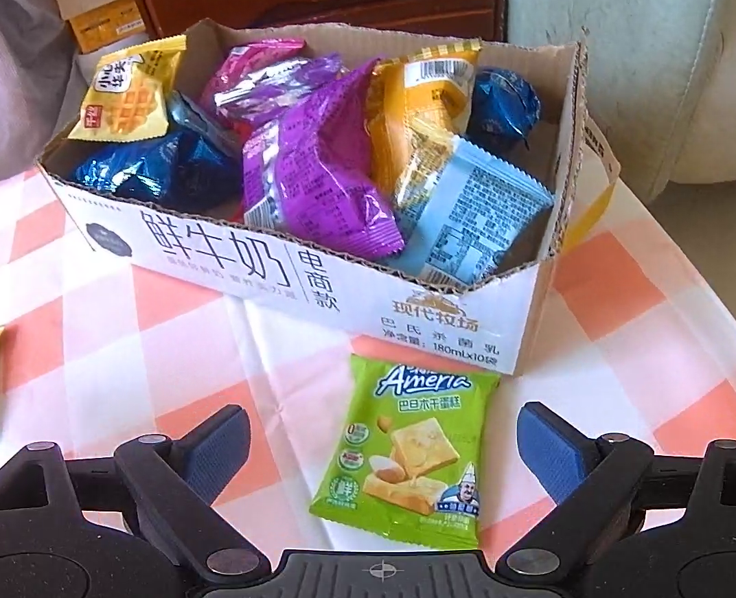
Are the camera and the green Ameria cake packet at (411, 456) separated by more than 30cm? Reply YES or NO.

NO

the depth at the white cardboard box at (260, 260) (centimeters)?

22.7cm

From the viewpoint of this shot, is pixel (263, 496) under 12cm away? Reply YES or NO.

NO

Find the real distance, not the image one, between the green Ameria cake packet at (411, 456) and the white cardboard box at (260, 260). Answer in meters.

0.108m

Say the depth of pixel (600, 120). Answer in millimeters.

441mm

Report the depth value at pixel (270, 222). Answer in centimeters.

23.8cm

